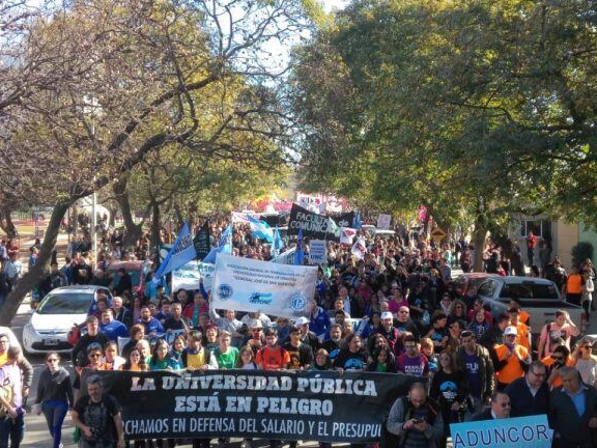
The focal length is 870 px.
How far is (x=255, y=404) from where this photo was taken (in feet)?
33.3

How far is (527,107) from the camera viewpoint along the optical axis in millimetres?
15105

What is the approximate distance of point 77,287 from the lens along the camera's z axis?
19.9 metres

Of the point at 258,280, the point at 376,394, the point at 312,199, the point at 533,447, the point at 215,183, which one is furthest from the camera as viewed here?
the point at 312,199

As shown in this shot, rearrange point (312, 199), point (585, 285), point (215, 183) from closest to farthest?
point (585, 285), point (215, 183), point (312, 199)

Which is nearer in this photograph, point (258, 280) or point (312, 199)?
point (258, 280)

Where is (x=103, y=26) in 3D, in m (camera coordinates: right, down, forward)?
(-3.14, -3.17, 14.13)

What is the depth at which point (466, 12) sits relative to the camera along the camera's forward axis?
56.3 ft

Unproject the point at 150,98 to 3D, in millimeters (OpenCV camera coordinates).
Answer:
(-2696, -2300, 16052)

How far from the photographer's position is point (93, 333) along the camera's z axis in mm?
11621

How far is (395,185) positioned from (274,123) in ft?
18.4

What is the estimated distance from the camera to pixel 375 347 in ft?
35.7

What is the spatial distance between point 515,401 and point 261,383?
118 inches

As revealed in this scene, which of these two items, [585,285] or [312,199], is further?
[312,199]

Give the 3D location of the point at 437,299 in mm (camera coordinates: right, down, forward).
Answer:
(3103, 1673, 19394)

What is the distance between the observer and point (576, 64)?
15128mm

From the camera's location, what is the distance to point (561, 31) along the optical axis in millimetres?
14360

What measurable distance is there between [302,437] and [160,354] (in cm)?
200

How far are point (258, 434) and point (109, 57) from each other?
646cm

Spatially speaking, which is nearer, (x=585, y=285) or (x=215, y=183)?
(x=585, y=285)

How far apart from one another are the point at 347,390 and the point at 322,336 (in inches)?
140

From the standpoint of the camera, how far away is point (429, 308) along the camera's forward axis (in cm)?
1817

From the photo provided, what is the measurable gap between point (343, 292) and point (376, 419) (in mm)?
6447
